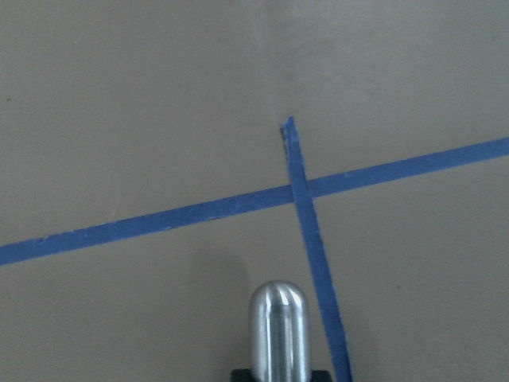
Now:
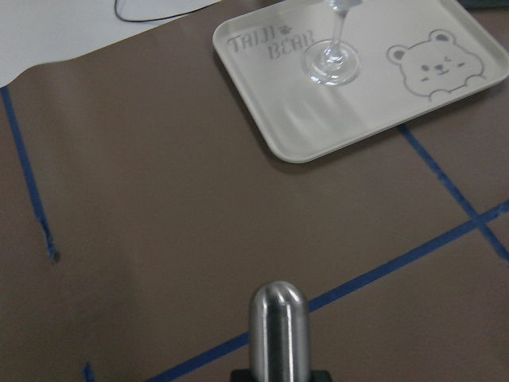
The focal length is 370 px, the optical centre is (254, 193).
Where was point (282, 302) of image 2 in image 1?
moved
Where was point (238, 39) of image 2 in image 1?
out of view
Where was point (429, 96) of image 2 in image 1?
out of view
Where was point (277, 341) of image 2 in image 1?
moved
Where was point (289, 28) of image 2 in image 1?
out of view
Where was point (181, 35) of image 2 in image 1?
out of view
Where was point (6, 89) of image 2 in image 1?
out of view
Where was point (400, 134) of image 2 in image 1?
out of view
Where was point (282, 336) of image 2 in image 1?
moved
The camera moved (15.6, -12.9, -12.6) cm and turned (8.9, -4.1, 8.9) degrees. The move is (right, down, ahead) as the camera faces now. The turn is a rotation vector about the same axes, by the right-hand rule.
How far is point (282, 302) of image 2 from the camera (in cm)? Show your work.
Match in image 1: it moved, so can't triangulate
Depth ~ 14.5 cm
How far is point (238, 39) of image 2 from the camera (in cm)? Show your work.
Match in image 1: out of view, so can't triangulate
Depth ~ 43.5 cm
